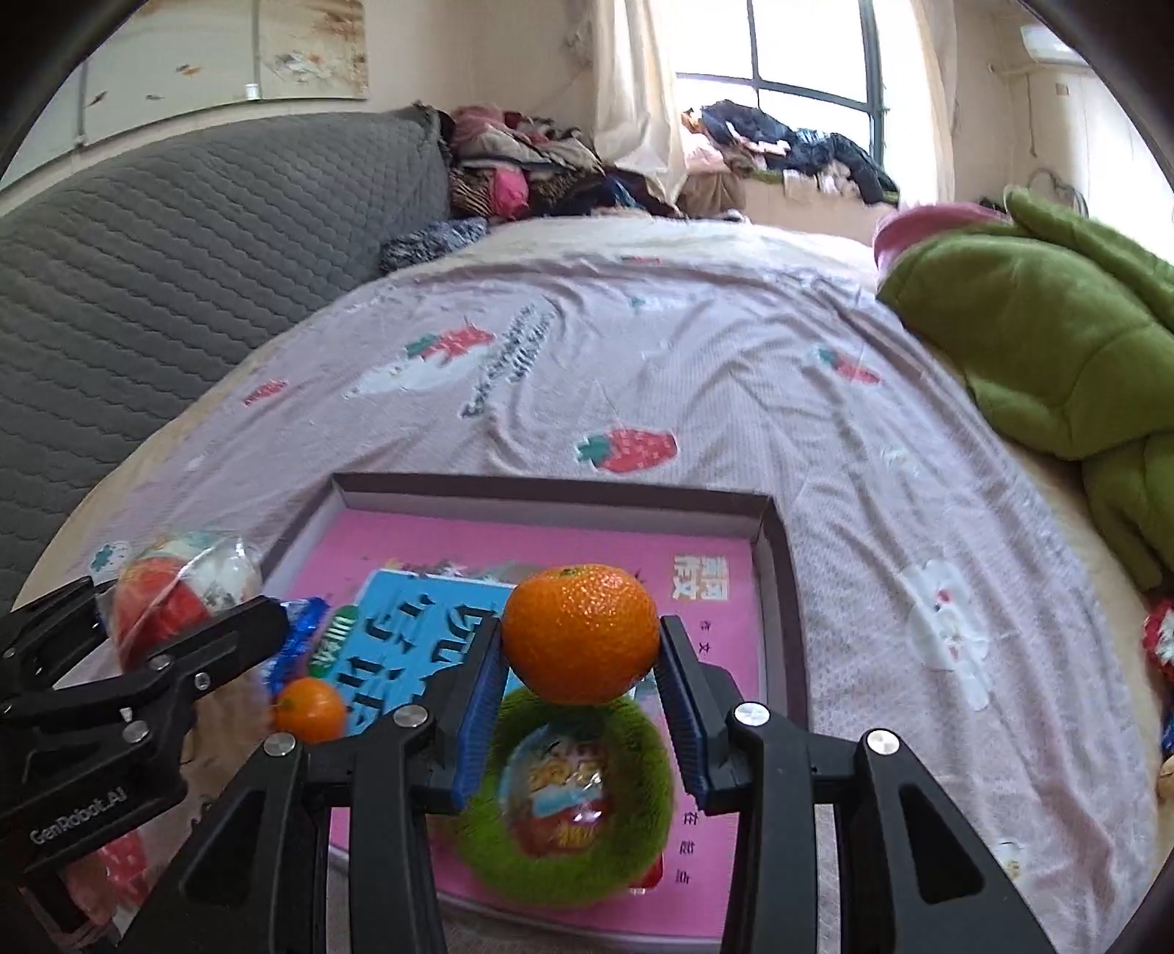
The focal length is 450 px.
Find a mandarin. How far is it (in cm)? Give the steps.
Location: (580, 633)
Edges: (502, 642), (659, 630)
Size in pixels = √((659 − 502)² + (642 − 630)²) = 157 px
Physical size ≈ 3.8 cm
Depth = focal length × physical size ÷ size in pixels = 450 × 3.8 ÷ 157 = 10.9 cm
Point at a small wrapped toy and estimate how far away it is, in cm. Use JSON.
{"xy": [562, 800], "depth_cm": 11.5}
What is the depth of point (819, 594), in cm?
21.8
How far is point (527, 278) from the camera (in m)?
0.660
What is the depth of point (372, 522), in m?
0.286
